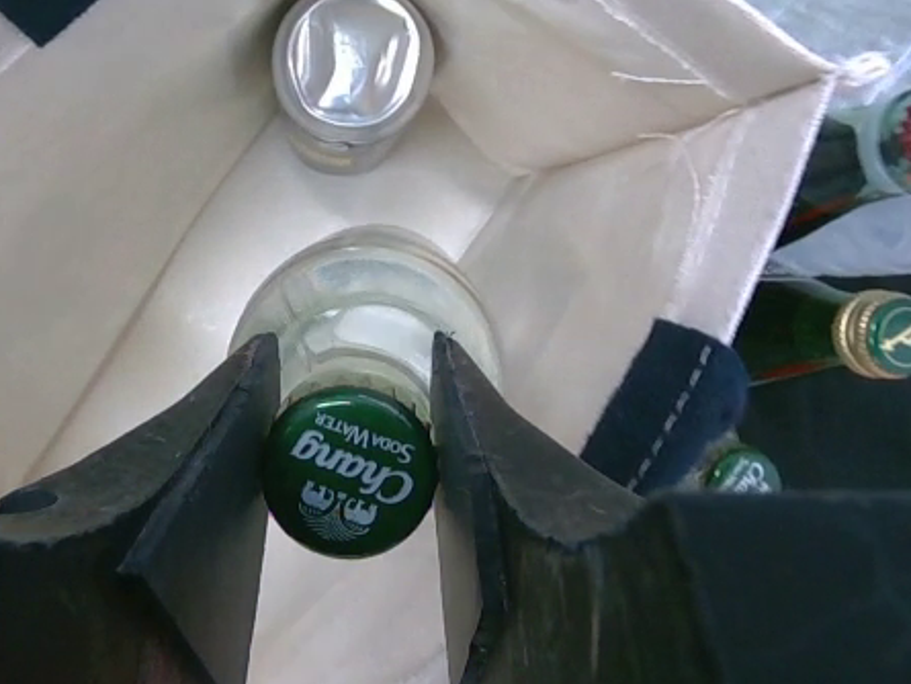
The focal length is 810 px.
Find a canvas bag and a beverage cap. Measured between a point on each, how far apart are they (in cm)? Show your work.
Canvas bag: pixel (23, 238), depth ≈ 24.5 cm
Beverage cap: pixel (377, 463), depth ≈ 8.7 cm
Offset across the image ≈ 11.3 cm
Depth offset = 24.5 − 8.7 = 15.8 cm
Distance = √(offset across the image² + depth offset²) = √(11.3² + 15.8²) = 19.4 cm
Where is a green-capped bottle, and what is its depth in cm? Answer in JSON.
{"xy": [801, 328], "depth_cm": 28.8}
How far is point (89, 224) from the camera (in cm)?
28.3
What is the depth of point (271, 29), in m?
0.29
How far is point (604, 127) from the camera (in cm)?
26.3
